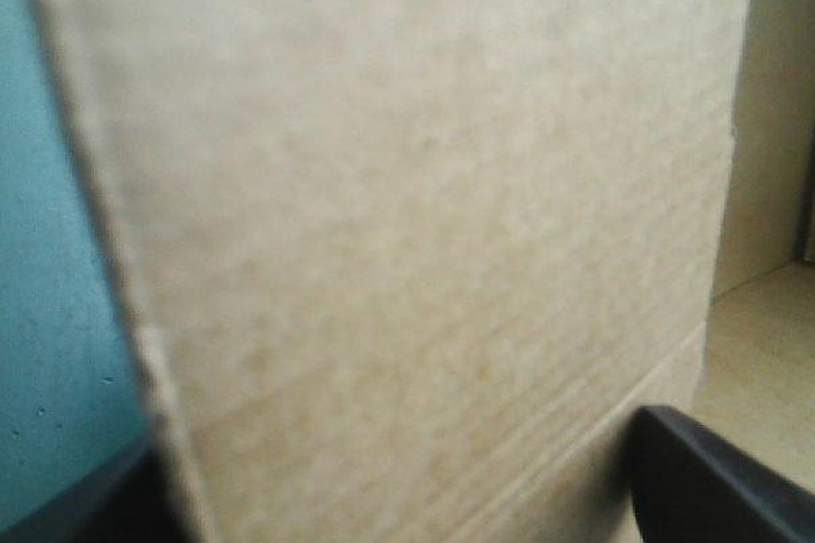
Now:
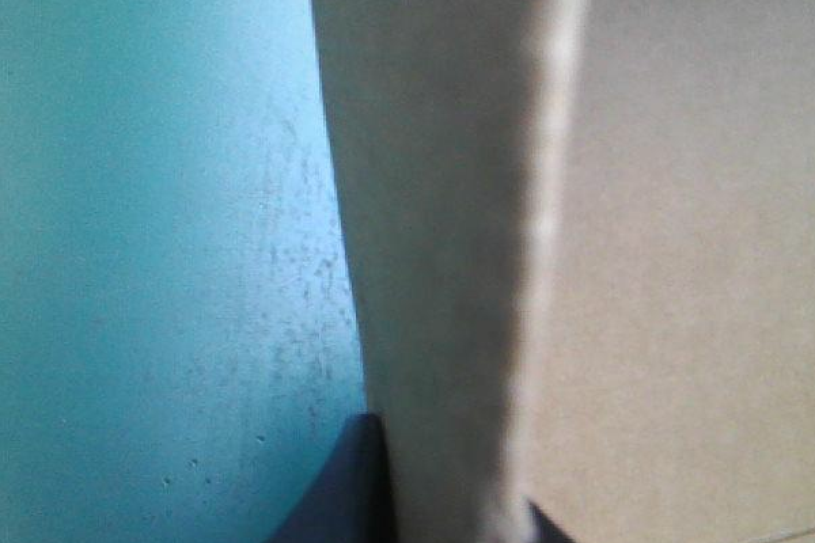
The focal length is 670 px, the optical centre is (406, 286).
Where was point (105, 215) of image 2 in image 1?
out of view
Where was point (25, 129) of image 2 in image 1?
out of view
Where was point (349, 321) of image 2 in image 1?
hidden
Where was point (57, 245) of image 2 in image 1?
out of view
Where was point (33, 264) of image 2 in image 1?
out of view
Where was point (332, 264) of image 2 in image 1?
hidden
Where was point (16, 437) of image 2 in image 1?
out of view
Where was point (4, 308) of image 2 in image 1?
out of view
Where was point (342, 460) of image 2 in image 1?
on the gripper
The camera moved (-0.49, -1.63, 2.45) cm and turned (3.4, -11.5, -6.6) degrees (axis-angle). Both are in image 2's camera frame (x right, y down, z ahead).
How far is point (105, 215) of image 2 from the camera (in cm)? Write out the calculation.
Match in image 1: out of view, so can't triangulate
Estimated depth ≈ 33.6 cm
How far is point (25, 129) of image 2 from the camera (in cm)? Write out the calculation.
Match in image 1: out of view, so can't triangulate
Estimated depth ≈ 34.1 cm
